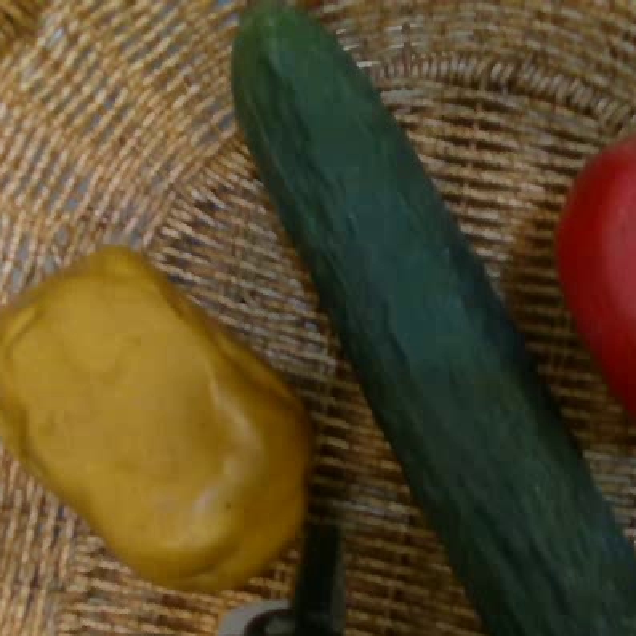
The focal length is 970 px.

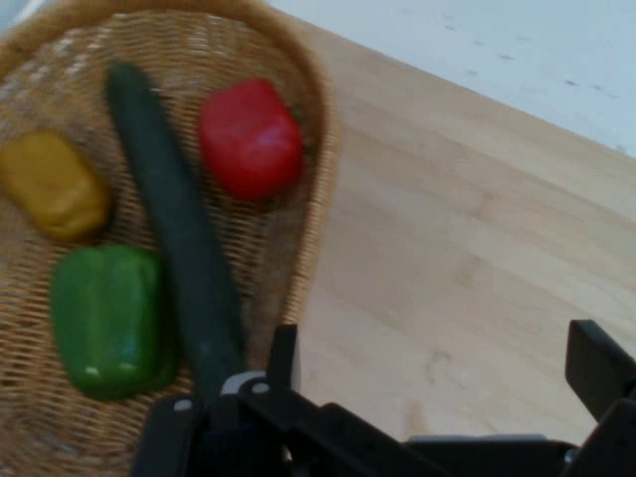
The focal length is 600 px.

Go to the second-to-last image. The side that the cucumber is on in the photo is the right.
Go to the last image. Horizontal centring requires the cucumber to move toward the right.
